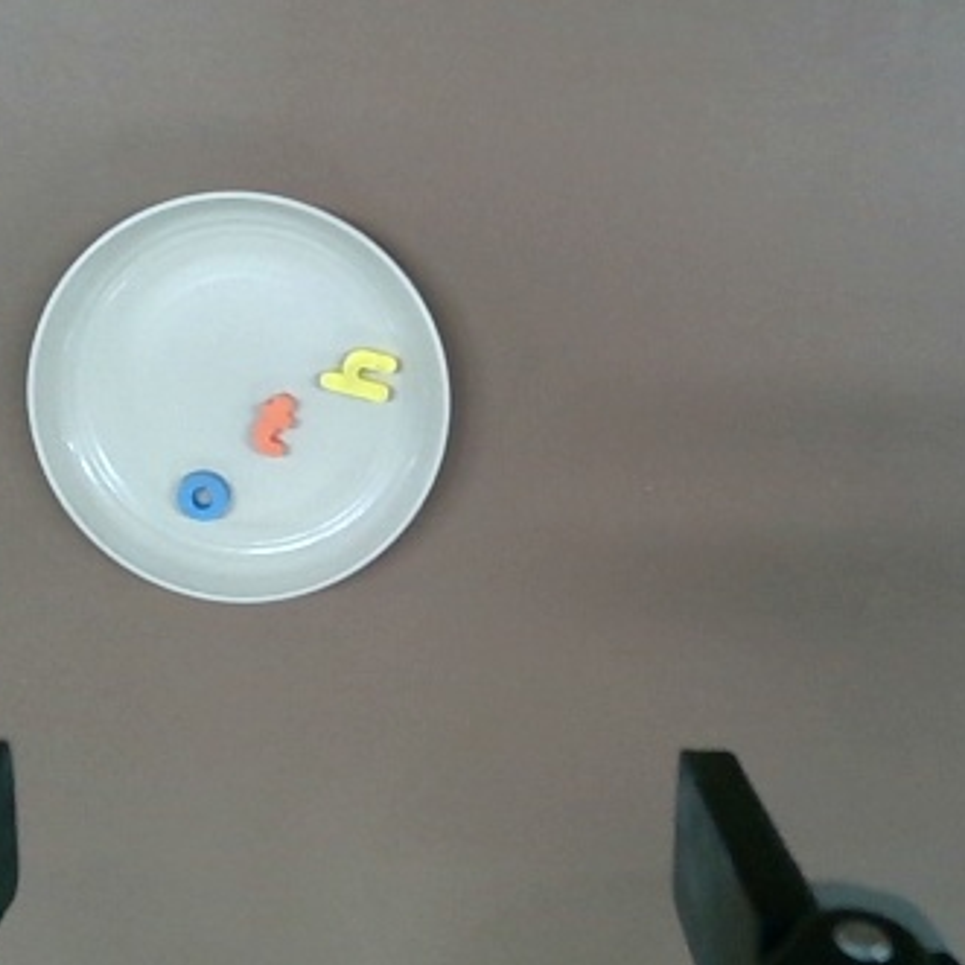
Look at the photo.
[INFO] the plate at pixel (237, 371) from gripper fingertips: 0.399 metres
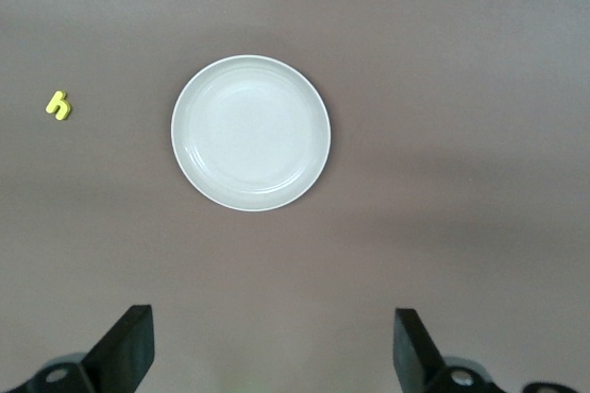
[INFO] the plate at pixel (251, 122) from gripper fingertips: 0.389 metres
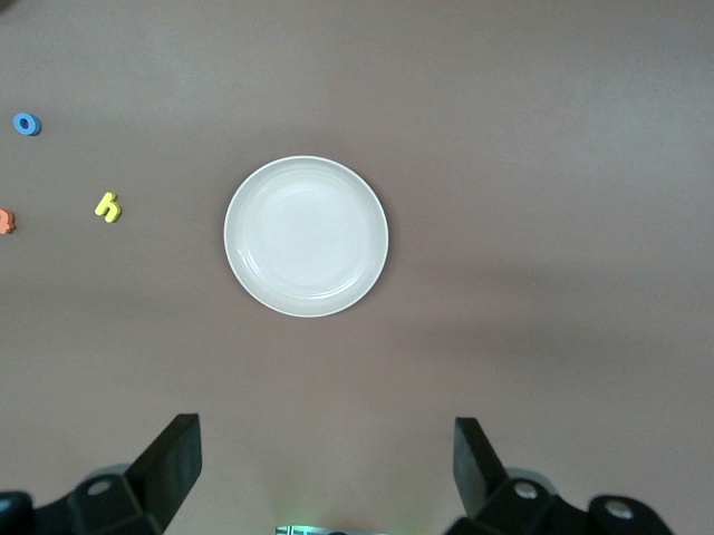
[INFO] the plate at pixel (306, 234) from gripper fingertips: 0.396 metres
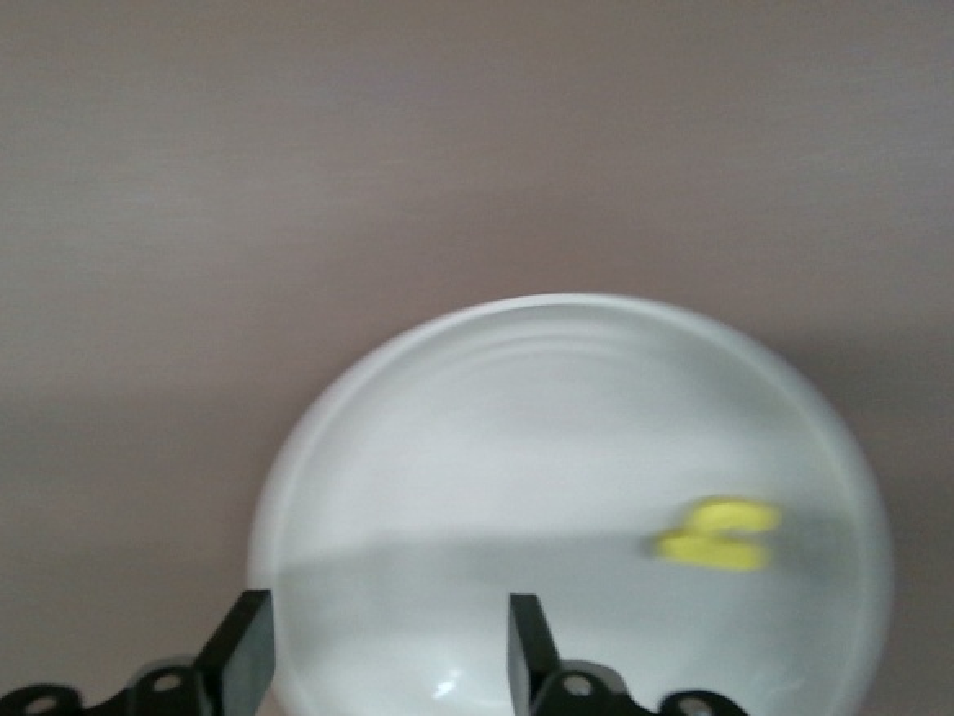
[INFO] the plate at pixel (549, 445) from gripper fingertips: 0.085 metres
